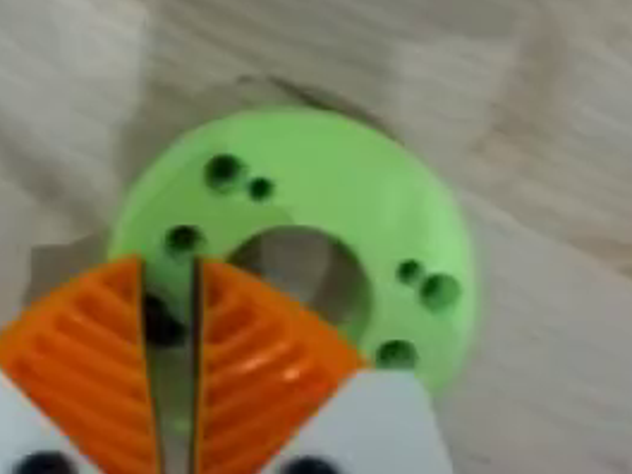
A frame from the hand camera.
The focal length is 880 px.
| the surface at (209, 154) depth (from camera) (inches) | 7.6 |
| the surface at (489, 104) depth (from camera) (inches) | 8.8 |
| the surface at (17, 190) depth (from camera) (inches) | 8.2 |
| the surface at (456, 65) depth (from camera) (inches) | 8.7 |
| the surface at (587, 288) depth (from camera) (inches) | 9.5 |
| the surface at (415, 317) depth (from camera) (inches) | 8.4 |
